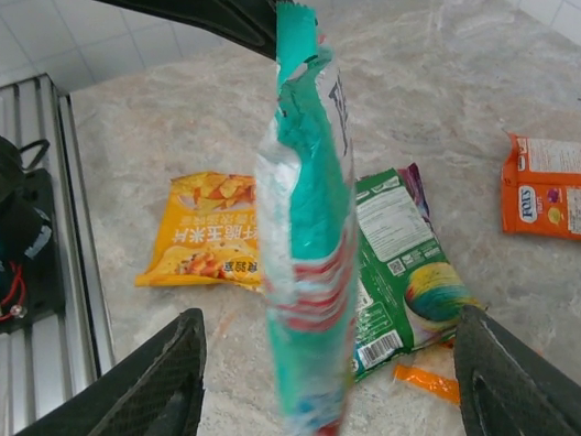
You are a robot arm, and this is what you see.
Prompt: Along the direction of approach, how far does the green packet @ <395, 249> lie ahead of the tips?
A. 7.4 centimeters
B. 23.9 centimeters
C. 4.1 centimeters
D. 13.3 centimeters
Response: B

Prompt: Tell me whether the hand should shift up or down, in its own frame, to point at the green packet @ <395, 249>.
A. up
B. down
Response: B

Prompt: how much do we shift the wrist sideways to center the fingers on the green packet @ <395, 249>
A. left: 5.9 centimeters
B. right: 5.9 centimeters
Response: B

